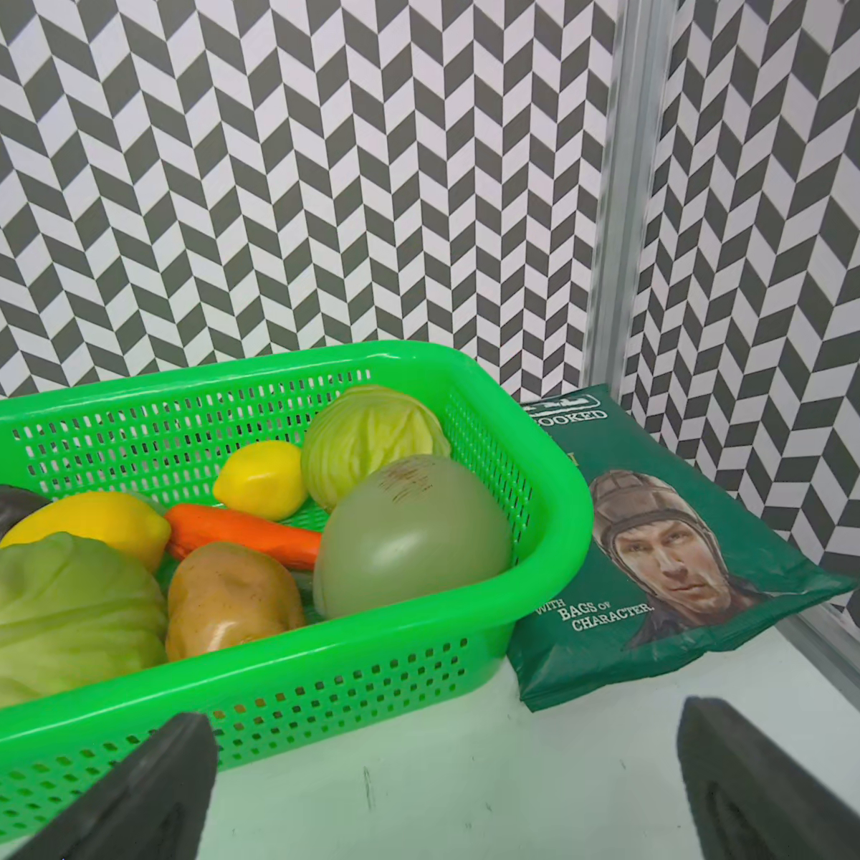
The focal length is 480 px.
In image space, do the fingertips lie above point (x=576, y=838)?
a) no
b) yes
b) yes
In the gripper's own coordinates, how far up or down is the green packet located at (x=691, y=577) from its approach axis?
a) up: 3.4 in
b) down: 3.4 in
b) down: 3.4 in
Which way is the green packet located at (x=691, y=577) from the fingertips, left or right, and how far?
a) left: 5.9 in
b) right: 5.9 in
b) right: 5.9 in
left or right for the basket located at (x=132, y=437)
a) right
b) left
b) left
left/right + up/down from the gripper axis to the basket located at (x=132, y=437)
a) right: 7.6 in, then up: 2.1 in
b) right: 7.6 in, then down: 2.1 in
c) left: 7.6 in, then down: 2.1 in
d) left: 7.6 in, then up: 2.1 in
c) left: 7.6 in, then down: 2.1 in
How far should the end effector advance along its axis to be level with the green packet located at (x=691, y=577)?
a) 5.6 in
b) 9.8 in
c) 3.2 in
a) 5.6 in
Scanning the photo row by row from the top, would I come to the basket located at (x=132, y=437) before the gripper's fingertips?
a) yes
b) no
a) yes
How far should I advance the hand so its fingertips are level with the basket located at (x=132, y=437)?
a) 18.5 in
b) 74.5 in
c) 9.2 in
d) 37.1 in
c) 9.2 in
